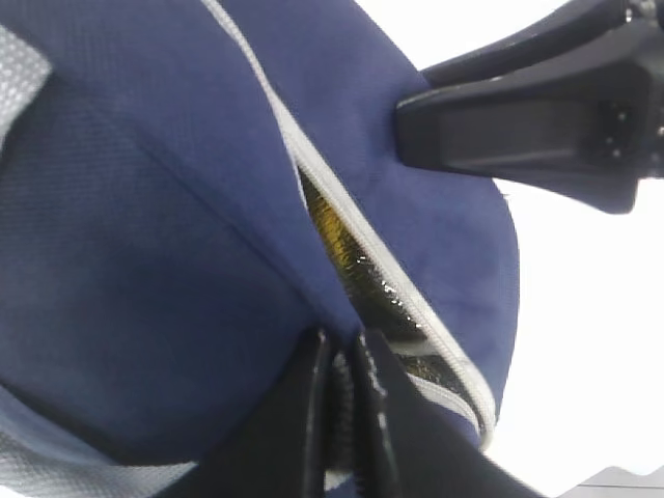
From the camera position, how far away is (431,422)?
7.9cm

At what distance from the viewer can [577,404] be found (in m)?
0.494

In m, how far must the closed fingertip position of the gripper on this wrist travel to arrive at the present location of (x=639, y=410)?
0.558

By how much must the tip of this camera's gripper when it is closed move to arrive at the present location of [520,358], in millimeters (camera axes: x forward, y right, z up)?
(352, 170, -81)

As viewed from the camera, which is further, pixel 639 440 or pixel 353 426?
pixel 639 440

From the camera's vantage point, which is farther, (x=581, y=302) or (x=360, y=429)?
(x=581, y=302)

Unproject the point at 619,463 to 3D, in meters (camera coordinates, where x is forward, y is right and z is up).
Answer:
(0.501, 0.280, -0.225)

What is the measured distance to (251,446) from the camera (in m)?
0.073

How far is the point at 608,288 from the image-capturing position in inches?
23.06

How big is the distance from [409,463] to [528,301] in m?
0.478

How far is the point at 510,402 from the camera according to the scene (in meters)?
0.447

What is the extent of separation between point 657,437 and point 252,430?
62.4 cm

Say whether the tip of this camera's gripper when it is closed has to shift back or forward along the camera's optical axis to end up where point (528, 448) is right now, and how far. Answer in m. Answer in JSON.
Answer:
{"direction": "forward", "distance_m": 0.319}

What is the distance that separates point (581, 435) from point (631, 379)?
12.1 centimetres

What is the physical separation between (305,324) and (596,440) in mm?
495

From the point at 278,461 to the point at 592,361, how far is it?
54.7 cm

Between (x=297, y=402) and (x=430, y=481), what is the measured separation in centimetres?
2.8

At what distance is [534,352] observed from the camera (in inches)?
19.17

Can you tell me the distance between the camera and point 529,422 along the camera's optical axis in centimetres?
45.0

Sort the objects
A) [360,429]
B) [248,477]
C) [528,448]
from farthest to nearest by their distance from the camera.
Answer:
[528,448]
[360,429]
[248,477]

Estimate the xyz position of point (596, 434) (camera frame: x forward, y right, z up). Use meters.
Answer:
(0.494, 0.253, -0.194)

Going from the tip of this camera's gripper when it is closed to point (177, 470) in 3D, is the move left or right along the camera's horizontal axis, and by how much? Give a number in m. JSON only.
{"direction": "left", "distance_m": 0.037}

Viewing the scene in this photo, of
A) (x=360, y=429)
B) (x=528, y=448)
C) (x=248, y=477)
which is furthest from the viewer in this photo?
(x=528, y=448)

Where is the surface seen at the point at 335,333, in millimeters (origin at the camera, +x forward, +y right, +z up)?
(108, 1, -22)

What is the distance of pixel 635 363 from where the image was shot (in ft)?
1.873

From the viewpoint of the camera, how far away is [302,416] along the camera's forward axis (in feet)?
0.268

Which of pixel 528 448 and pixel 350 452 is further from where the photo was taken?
pixel 528 448
